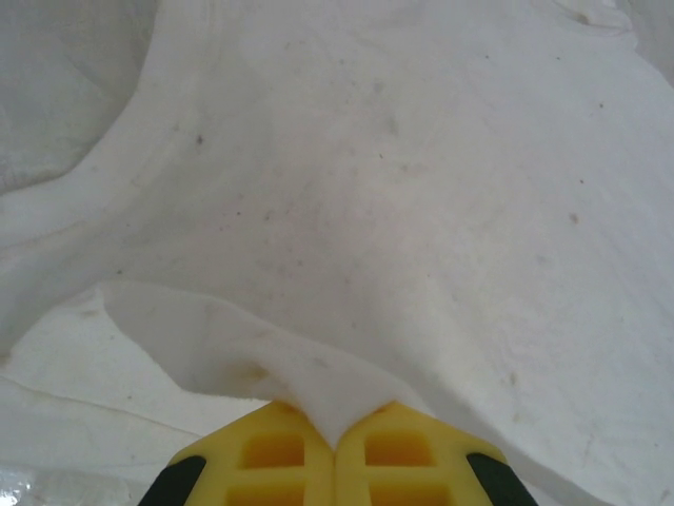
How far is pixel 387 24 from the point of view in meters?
0.242

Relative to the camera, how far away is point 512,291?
0.882ft

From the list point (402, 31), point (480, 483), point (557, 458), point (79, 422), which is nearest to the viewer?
point (480, 483)

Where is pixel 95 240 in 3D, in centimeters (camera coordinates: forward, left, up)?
(19.2, 11.0, 0.6)

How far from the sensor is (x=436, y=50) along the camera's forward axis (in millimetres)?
253

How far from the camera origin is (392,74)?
0.797ft

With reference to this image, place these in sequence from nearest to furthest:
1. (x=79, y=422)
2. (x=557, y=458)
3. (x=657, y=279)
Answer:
(x=79, y=422), (x=557, y=458), (x=657, y=279)

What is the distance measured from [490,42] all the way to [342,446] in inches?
11.03

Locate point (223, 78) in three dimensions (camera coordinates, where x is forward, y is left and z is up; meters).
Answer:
(0.212, 0.055, 0.090)

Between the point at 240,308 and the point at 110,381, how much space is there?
0.068 metres

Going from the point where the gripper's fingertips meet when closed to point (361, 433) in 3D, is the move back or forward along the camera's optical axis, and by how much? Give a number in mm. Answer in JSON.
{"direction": "back", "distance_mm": 23}

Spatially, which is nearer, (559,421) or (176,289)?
(176,289)

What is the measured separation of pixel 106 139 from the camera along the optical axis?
0.194 m

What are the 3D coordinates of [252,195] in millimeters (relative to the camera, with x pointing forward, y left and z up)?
(216, 41, 31)

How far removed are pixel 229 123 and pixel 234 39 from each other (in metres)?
0.045

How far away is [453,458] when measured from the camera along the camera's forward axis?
0.204ft

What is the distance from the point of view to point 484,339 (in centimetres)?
26.1

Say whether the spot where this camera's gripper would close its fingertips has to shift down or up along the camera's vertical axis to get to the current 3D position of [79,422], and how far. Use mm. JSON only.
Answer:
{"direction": "down", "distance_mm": 41}

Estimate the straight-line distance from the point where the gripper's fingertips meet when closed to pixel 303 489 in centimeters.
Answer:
3.6

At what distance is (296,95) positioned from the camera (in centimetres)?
22.4

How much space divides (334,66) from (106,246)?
0.500 ft

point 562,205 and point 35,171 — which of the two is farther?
point 562,205

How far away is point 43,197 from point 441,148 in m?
0.213

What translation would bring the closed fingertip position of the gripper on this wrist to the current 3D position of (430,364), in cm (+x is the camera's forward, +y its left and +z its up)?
(15.6, -5.9, -3.1)

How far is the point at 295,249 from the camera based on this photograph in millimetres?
223

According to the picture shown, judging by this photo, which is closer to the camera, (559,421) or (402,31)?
(402,31)

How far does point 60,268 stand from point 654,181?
1.304ft
